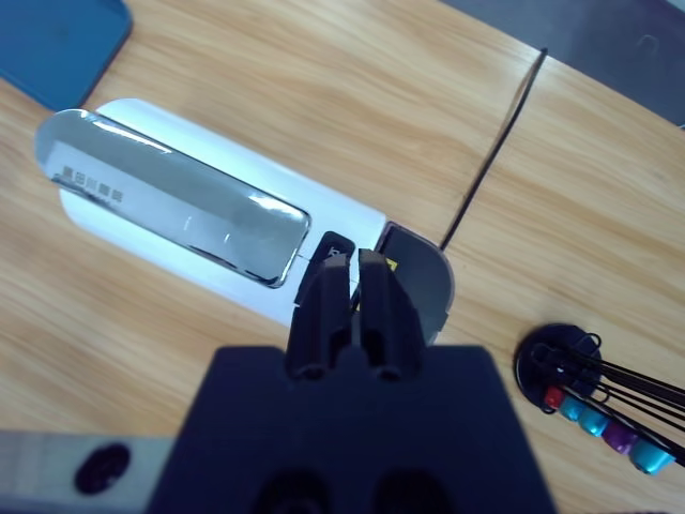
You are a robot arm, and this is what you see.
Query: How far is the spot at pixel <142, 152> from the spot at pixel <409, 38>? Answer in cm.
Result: 37.5
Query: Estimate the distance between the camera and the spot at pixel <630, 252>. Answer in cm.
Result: 40.5
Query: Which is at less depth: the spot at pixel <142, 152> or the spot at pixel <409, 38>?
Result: spot at pixel <142, 152>
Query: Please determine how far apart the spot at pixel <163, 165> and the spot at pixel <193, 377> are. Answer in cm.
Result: 31.0
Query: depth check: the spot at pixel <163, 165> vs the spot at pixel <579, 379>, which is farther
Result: spot at pixel <579, 379>
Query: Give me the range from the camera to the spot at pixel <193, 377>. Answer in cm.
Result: 40.6
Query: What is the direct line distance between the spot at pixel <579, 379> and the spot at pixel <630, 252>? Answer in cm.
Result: 17.8
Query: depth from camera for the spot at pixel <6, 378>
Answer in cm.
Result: 40.6
